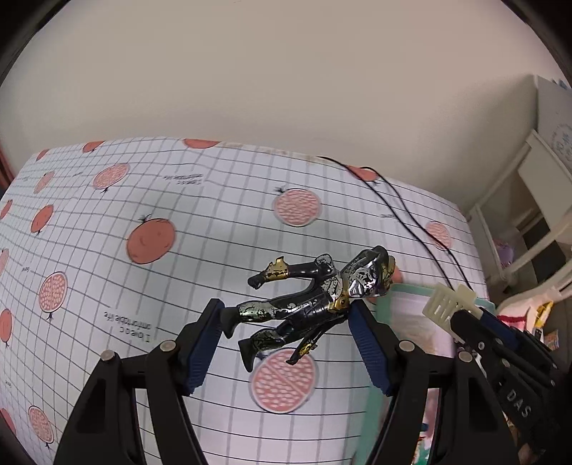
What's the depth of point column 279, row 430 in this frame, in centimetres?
Somewhere near 15.2 cm.
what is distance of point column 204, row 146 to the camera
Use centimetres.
It's 32.5 cm away.
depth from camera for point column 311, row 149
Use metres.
I'd estimate 0.393 m.
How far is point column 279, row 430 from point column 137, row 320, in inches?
The distance is about 7.0 in.
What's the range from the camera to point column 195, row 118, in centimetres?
34.5 cm, roughly.
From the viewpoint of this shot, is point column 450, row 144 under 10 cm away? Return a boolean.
false
